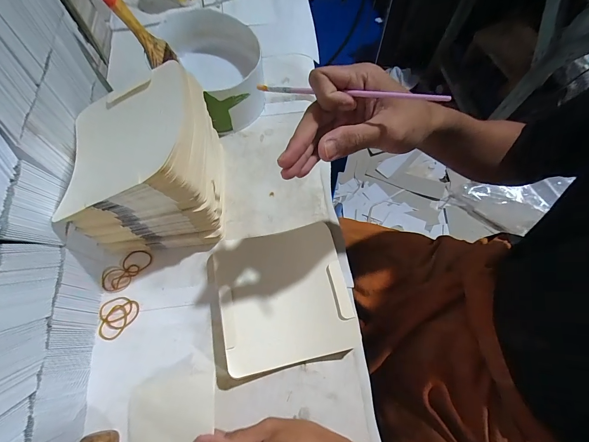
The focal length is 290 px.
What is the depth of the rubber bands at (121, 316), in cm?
37.4
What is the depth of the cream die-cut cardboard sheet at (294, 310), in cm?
37.7
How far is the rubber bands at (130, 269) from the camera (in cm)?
39.9
